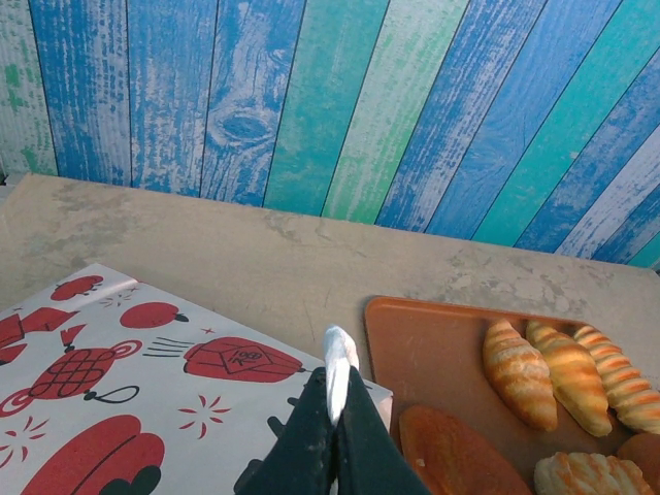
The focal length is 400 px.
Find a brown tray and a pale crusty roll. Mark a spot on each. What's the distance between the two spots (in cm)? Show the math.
Brown tray: pixel (425, 344), depth ≈ 49.4 cm
Pale crusty roll: pixel (517, 370), depth ≈ 45.1 cm
Gap in the image plane ≈ 9.6 cm
Depth gap = 49.4 - 45.1 = 4.3 cm
Distance = √(gap in the image plane² + depth gap²) = √(9.6² + 4.3²) = 10.5 cm
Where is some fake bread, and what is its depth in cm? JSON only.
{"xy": [633, 397], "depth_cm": 47.4}
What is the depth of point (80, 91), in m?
0.489
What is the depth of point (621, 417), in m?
0.477
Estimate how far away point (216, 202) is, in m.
0.585
